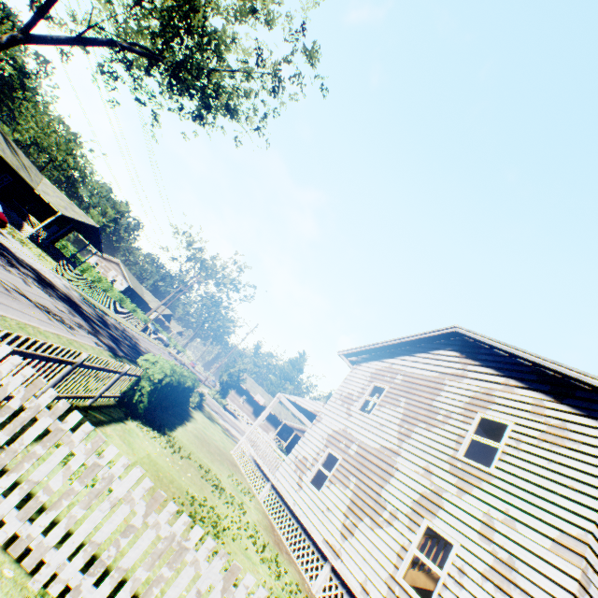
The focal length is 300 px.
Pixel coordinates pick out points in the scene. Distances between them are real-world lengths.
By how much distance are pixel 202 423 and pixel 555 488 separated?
17.1 meters

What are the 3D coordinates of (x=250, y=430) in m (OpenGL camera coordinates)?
(-2.93, -7.99, -18.19)

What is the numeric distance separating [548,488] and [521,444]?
116 centimetres

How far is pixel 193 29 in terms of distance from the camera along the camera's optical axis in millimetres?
15672

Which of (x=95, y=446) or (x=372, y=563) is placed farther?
(x=372, y=563)

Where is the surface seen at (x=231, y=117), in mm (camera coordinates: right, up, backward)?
(-4906, 13163, -21656)

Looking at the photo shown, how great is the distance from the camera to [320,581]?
8789 mm

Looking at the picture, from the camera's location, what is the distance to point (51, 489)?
3.23 meters

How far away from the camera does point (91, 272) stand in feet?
163

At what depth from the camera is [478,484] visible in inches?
313

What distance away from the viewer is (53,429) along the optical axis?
341 cm

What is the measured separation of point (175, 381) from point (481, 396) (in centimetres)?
1056

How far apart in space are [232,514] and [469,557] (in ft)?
20.9

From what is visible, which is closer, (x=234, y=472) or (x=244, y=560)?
(x=244, y=560)

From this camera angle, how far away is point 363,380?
1451cm

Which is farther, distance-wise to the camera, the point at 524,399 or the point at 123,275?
the point at 123,275

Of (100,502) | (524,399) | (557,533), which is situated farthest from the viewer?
(524,399)

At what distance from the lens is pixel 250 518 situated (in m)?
10.2

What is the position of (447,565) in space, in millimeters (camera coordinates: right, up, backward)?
(3523, -6346, -7113)

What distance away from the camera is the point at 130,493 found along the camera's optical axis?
337 centimetres

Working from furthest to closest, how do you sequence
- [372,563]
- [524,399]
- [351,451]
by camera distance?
[351,451]
[524,399]
[372,563]

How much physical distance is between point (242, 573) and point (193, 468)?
4.18 m

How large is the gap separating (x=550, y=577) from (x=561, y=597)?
0.29 meters
